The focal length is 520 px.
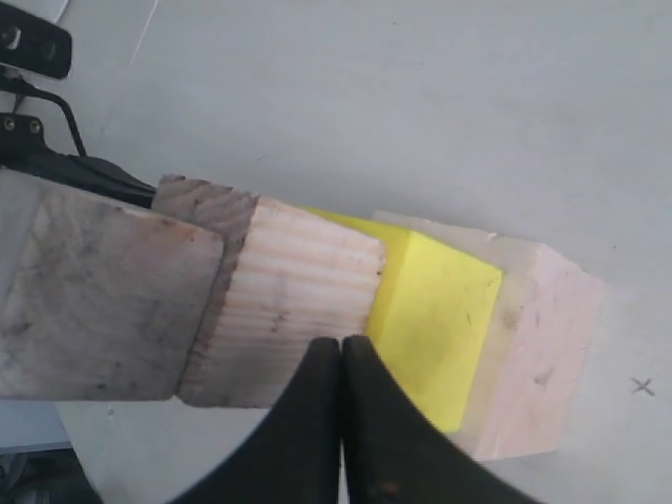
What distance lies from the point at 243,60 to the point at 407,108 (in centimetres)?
21.2

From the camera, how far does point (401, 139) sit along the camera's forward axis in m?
0.338

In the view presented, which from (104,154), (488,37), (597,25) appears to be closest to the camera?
(597,25)

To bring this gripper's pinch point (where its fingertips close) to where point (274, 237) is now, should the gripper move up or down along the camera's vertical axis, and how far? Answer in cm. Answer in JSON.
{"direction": "up", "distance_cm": 3.2}

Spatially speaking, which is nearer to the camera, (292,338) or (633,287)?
(292,338)

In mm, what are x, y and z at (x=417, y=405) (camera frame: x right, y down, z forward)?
(26, 54, 162)

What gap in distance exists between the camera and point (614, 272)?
0.237 meters

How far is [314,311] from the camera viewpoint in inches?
5.21

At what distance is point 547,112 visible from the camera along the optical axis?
0.276m

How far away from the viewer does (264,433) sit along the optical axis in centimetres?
7.8

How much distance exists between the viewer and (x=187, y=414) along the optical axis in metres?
0.415

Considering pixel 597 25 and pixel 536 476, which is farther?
pixel 597 25

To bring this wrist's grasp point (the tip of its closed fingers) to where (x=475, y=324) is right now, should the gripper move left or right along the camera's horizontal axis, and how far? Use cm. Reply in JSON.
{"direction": "right", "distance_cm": 4.6}

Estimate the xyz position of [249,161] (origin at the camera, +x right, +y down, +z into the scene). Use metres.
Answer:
(-0.073, -0.060, 0.444)

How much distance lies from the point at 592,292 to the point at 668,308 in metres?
0.030

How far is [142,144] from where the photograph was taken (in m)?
0.580

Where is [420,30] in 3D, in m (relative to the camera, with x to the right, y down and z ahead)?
(0.058, -0.135, 0.350)

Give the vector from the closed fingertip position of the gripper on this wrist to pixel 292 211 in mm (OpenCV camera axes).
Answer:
(-12, -38, 3)

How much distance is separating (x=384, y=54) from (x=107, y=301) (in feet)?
1.016

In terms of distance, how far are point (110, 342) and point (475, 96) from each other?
0.263 meters

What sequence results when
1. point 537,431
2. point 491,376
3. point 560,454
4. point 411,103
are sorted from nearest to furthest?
point 491,376 < point 537,431 < point 560,454 < point 411,103

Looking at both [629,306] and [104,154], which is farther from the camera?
[104,154]

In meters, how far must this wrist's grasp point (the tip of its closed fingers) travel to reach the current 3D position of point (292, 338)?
0.016

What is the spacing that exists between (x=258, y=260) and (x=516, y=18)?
257mm

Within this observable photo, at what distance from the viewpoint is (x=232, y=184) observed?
0.452 meters

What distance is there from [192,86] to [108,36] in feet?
0.916

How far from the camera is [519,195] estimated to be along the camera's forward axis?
27.6 cm
